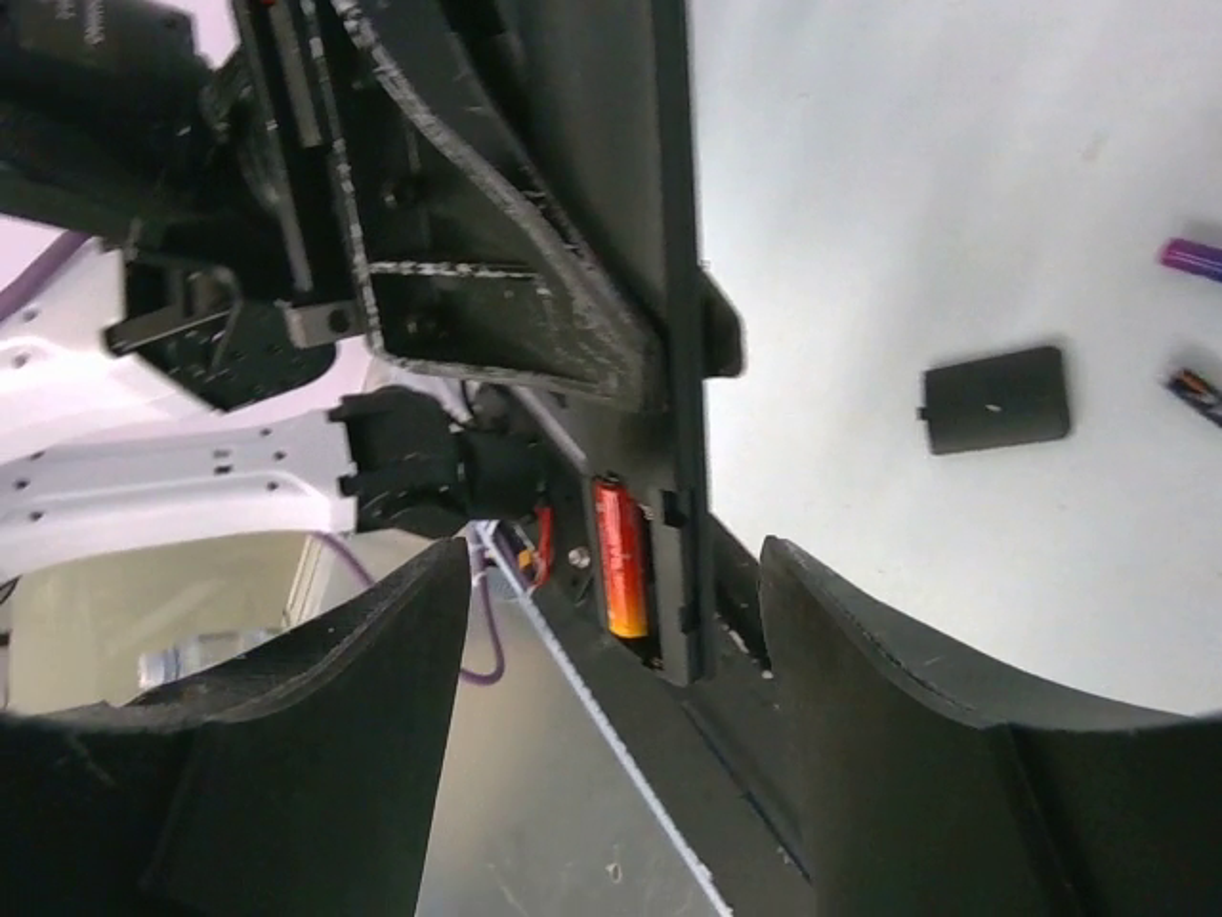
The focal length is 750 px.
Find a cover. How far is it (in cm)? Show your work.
Pixel: (993, 400)
Endpoints: (919, 411), (1066, 390)
Apparent size = sqrt((1066 - 919)^2 + (411 - 390)^2) = 148 px
True size: about 5.8 cm
Depth = focal length * true size / apparent size = 750 * 5.8 / 148 = 29.4 cm
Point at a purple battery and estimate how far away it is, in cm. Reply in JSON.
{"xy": [1194, 255], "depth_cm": 25.4}
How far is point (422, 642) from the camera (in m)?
0.11
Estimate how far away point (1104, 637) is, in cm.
28.0
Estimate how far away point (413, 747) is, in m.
0.10
